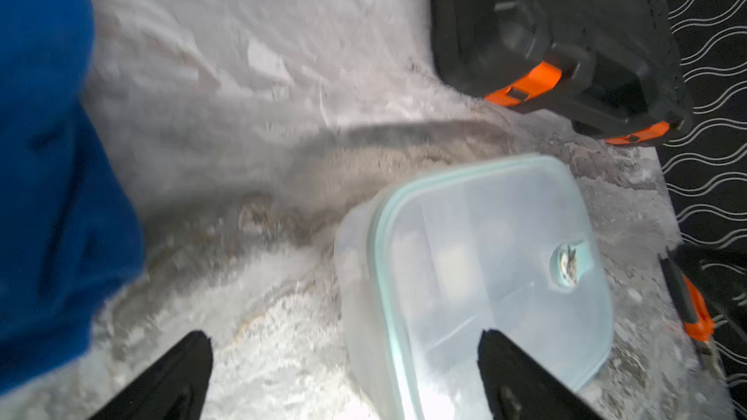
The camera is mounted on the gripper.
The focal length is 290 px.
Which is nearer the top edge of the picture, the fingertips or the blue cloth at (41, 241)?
The blue cloth at (41, 241).
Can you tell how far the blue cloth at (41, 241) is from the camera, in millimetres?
Roughly 111 mm.
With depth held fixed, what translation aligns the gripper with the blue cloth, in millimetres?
Left by 118 mm, then up by 20 mm.
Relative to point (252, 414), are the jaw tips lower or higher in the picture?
Higher.
